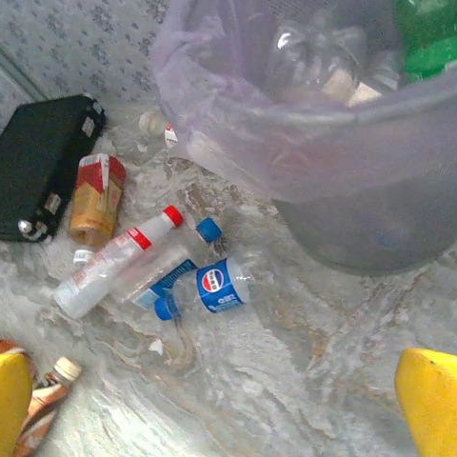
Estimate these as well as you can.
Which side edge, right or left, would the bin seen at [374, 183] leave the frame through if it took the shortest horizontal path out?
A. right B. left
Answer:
A
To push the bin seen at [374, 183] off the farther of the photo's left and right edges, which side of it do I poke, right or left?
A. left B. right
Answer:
B
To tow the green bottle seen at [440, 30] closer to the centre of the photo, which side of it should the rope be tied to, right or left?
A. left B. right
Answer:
A
